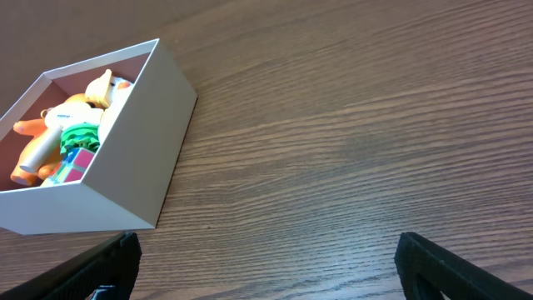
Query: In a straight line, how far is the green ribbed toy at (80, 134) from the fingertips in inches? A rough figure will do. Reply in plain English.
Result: Distance from the fingertips to the green ribbed toy at (80, 134): 11 in.
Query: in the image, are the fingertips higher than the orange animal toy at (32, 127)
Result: No.
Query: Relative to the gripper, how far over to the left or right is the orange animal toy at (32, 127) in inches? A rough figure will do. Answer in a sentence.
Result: The lateral move that lines the hand up with the orange animal toy at (32, 127) is 11 in left.
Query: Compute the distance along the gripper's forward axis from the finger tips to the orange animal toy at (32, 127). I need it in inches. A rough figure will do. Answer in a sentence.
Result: Looking down the gripper's axis, the fingertips are behind the orange animal toy at (32, 127) by 9 in.
